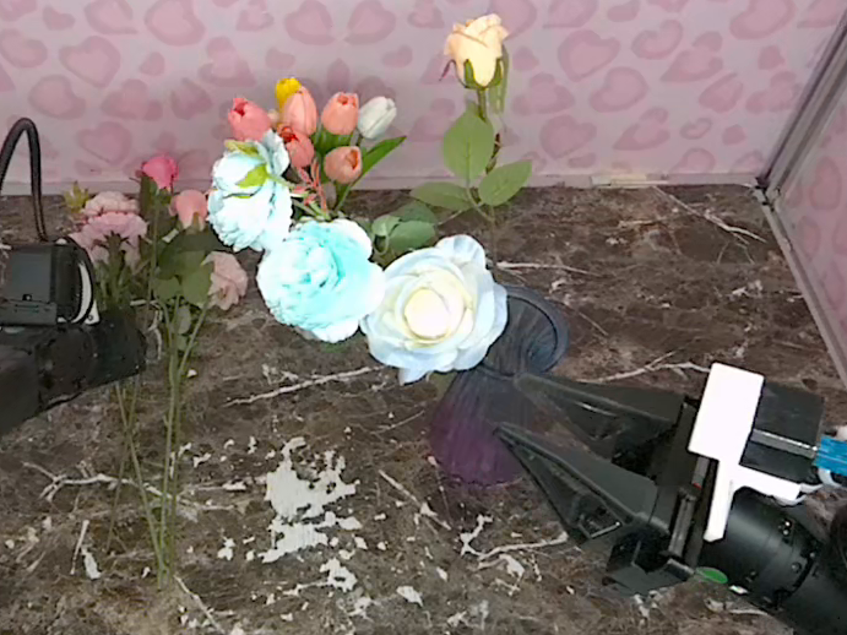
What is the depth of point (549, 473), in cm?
47.0
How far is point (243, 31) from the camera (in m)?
1.098
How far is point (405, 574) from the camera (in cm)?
89.9
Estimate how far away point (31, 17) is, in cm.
107.8
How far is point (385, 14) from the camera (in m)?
1.082
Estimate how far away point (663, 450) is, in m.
0.458
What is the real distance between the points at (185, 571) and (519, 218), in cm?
61.8
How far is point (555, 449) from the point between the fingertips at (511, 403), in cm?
3.4
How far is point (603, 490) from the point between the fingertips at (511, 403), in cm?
6.2
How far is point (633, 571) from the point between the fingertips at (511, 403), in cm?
10.3
